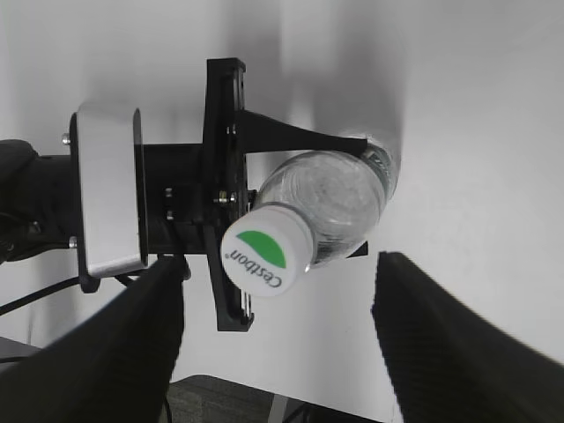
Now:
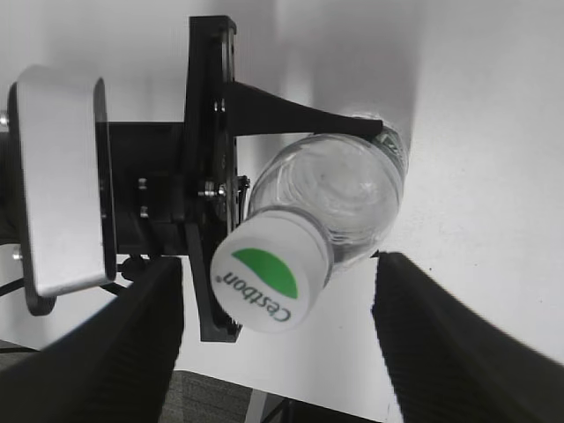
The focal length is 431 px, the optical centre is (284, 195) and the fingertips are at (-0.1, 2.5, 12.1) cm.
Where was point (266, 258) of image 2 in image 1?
[263, 238]
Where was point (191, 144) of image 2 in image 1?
[208, 160]
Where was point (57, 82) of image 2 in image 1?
[106, 112]
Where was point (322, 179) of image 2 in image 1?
[315, 186]
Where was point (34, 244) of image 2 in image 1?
[87, 235]
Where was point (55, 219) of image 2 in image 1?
[103, 216]
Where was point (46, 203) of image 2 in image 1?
[97, 203]
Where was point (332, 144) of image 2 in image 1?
[325, 158]
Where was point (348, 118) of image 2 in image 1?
[340, 138]
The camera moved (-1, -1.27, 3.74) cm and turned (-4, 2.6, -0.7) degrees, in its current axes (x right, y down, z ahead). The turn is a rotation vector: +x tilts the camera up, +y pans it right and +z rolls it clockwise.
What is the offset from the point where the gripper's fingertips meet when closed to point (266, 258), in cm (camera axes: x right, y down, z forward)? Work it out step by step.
Same point in image 1: (263, 238)
Lens distortion: small
Corrected for the turn = (263, 238) rotated by (4, -2.6, 0.7) degrees = (243, 207)
Disparity in y = 207 - 258 = -51 px
Pixels from centre = 207 - 195 = 12 px
Depth = (focal length * move down - pixels from centre * move ahead) / disparity = (431 * (-1.27) - 12 * 3.74) / (-51) = (-547.37 - 44.88) / (-51) = -592.25 / (-51) = 11.6 cm
Right of the camera = (x - centre x) * depth / focal length = (266 - 284) * 11.6 / 431 = -0.5 cm
Down from the camera = (y - centre y) * depth / focal length = (258 - 195) * 11.6 / 431 = 1.7 cm
Offset = (right, down, depth) - fingertips = (-0.5, 1.7, 11.6) - (-0.1, 2.5, 12.1) = (-0.4, -0.8, -0.5) cm
Would the fingertips close on that exact spot? yes
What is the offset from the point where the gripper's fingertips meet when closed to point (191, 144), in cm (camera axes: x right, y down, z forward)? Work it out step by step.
Same point in image 1: (208, 160)
Lens distortion: small
Corrected for the turn = (208, 160) rotated by (4, -2.6, 0.7) degrees = (188, 128)
Disparity in y = 128 - 144 = -16 px
Pixels from centre = 128 - 195 = -67 px
Depth = (focal length * move down - pixels from centre * move ahead) / disparity = (431 * (-1.27) - (-67) * 3.74) / (-16) = (-547.37 - (-250.58)) / (-16) = -296.79 / (-16) = 18.5 cm
Right of the camera = (x - centre x) * depth / focal length = (191 - 284) * 18.5 / 431 = -4.0 cm
Down from the camera = (y - centre y) * depth / focal length = (144 - 195) * 18.5 / 431 = -2.2 cm
Offset = (right, down, depth) - fingertips = (-4.0, -2.2, 18.5) - (-0.1, 2.5, 12.1) = (-3.9, -4.7, 6.4) cm
Would the fingertips close on that exact spot? no
